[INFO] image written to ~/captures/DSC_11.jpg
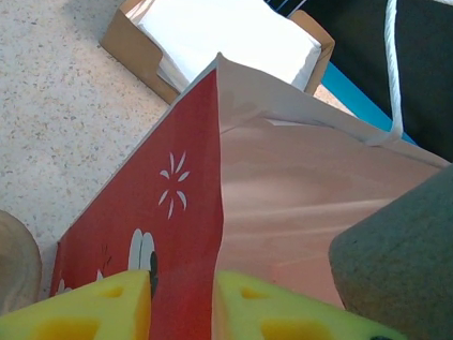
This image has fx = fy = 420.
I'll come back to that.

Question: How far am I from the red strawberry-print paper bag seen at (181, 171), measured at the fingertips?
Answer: approximately 3.4 cm

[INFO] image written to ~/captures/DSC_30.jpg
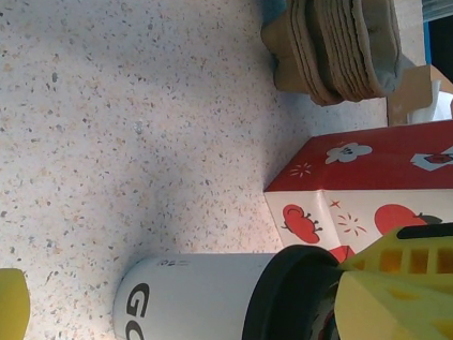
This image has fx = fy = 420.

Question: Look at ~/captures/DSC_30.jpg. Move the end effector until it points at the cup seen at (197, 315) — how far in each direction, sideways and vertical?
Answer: right by 0.8 cm, down by 8.6 cm

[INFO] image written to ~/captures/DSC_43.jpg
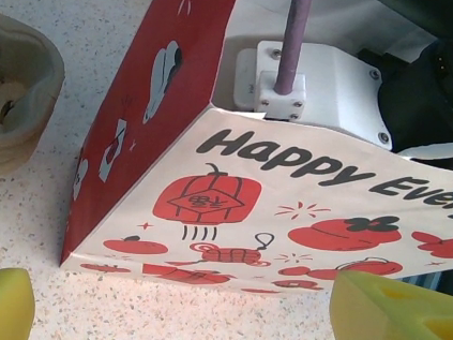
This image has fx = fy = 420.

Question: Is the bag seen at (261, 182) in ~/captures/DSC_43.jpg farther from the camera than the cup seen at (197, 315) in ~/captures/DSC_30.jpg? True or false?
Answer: false

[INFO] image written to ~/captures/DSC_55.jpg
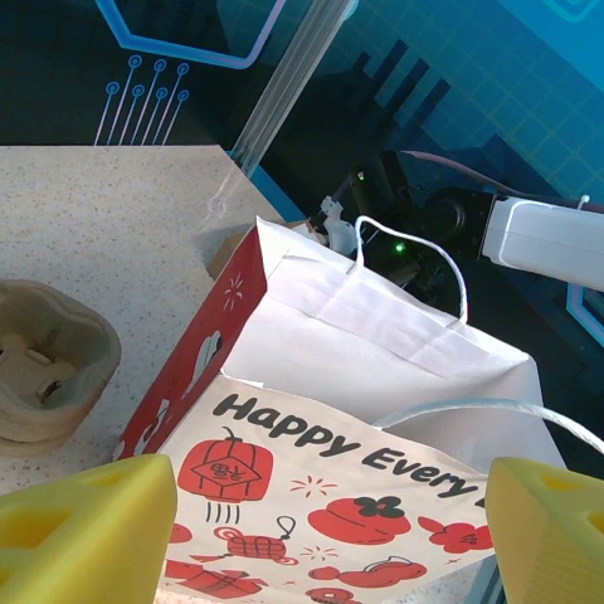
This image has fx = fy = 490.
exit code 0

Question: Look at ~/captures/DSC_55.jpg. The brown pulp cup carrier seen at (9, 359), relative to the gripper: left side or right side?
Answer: left

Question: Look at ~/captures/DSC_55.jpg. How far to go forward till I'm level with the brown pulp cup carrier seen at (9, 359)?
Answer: approximately 22.5 cm

